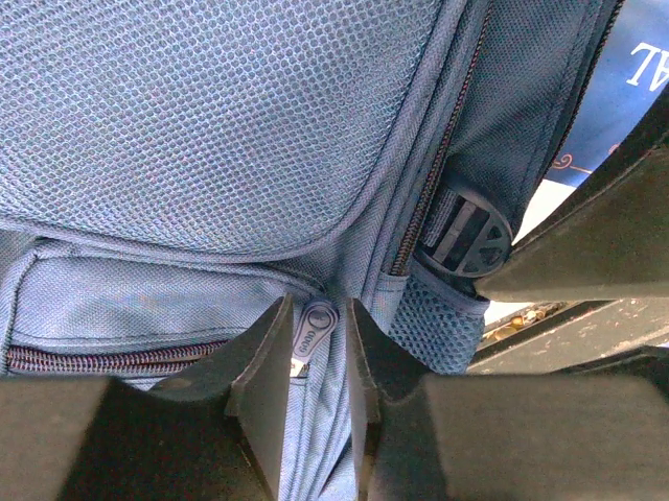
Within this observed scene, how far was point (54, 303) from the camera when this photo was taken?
0.444 feet

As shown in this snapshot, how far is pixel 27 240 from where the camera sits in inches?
4.92

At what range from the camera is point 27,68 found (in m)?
0.100

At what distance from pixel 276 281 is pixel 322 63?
0.259 ft

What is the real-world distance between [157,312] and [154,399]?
0.385ft

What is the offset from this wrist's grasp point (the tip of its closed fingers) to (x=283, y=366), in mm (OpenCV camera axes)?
(-9, 16, -26)

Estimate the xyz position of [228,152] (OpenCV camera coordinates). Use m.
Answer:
(-0.030, -0.028, 0.116)

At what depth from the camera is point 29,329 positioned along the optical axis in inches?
5.43

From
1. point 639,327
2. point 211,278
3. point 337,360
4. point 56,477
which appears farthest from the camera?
point 639,327

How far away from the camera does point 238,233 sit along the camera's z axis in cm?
13.1

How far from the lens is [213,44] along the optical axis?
99mm

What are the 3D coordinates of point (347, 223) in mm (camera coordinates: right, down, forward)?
(4, -9, 137)

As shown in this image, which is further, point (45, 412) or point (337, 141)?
point (337, 141)

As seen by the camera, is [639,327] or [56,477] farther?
[639,327]

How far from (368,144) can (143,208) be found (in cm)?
6.8

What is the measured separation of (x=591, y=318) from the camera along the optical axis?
250 millimetres

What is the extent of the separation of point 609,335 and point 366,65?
25.0cm

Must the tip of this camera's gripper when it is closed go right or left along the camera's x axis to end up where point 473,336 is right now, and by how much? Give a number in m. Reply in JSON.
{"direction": "right", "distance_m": 0.065}

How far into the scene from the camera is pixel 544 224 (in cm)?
13.5

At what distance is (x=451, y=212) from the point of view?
151 millimetres

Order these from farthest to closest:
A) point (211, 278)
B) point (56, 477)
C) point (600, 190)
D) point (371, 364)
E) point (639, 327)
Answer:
point (639, 327) > point (211, 278) > point (600, 190) > point (371, 364) > point (56, 477)

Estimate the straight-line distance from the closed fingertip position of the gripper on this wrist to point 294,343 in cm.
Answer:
2.4

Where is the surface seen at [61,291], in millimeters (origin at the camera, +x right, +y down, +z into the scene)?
(-90, 13, 134)

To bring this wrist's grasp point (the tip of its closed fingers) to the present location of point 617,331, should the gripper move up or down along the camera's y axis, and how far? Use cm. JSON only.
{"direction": "down", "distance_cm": 3.2}

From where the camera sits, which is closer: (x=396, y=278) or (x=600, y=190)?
(x=600, y=190)
